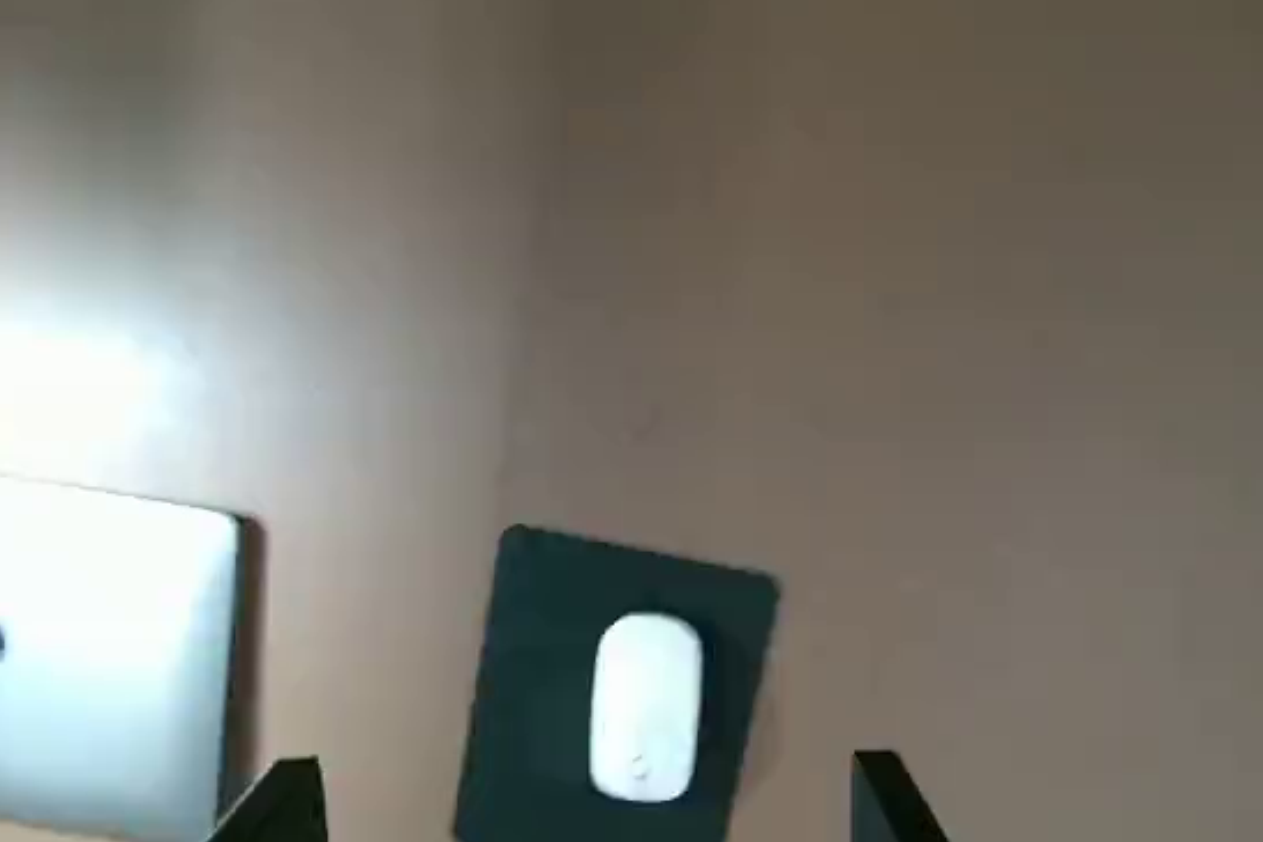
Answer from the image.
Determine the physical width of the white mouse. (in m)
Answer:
0.060 metres or so.
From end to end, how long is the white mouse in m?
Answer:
around 0.109 metres
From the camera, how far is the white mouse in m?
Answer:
It's 0.486 metres away.
